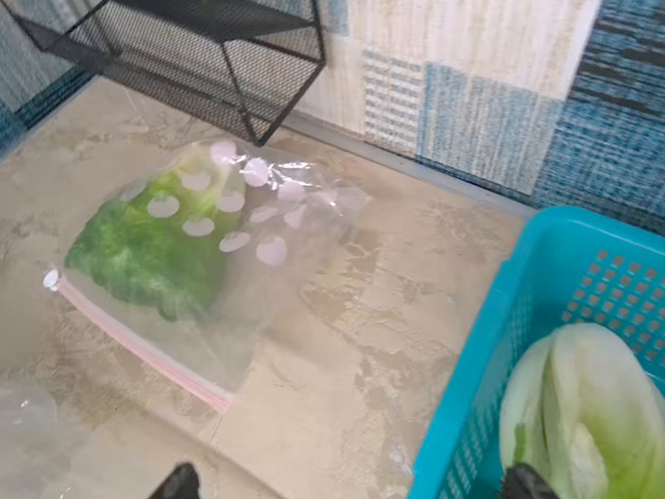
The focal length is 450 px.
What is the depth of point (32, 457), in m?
0.364
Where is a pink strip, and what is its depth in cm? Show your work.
Pixel: (214, 400)
Edges: (56, 284), (228, 408)
Size in pixels = √((228 − 56)² + (408 − 284)²) = 212 px
Actual size ≈ 18.0 cm
Depth = focal length × actual size ÷ size in pixels = 450 × 18.0 ÷ 212 = 38.2 cm
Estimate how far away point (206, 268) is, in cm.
36.3
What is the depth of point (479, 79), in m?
0.417
